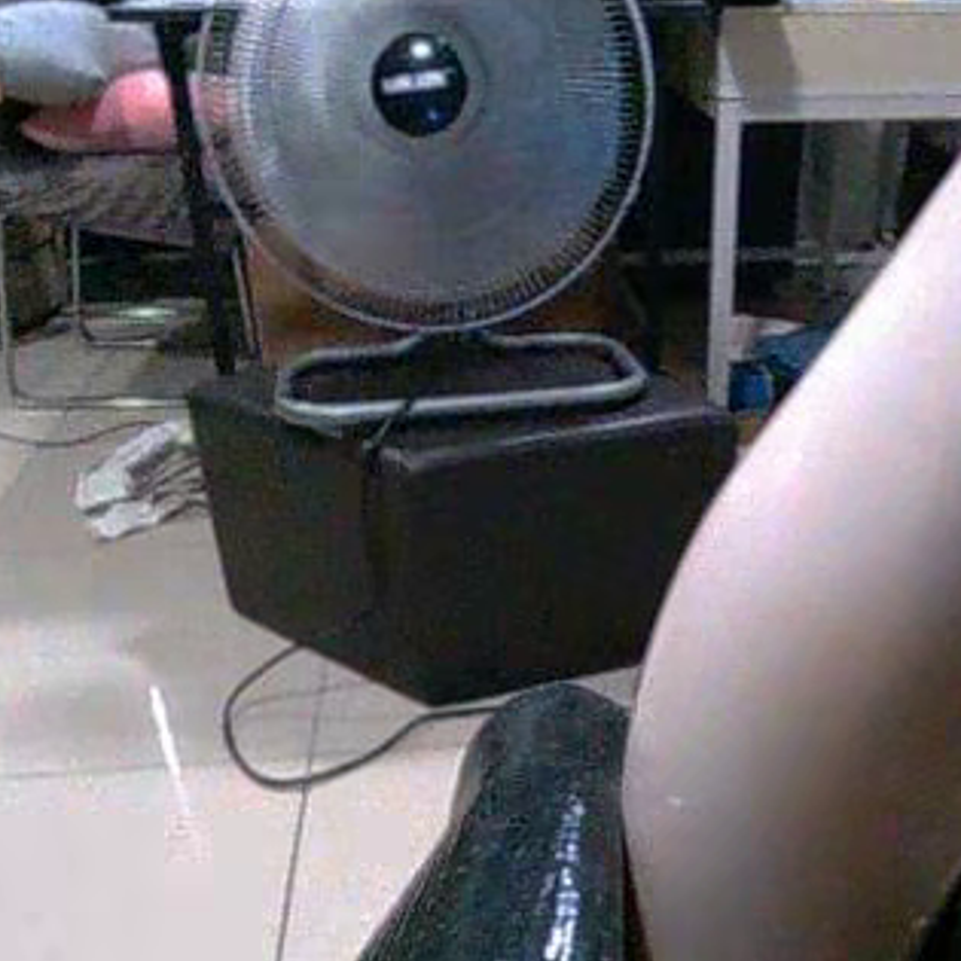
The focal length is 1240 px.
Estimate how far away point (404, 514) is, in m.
1.21
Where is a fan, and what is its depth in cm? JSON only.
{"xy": [425, 105], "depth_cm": 114.7}
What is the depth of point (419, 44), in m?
1.14
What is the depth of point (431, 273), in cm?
121.3
